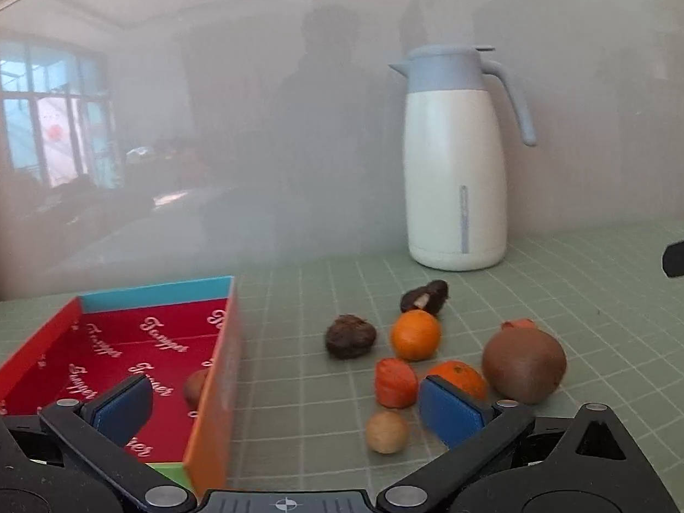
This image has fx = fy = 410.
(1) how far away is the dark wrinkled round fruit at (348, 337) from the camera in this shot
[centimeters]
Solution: 30.0 centimeters
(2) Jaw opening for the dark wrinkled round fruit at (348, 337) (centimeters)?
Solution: 3.7 centimeters
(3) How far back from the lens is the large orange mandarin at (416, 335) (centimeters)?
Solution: 27.8 centimeters
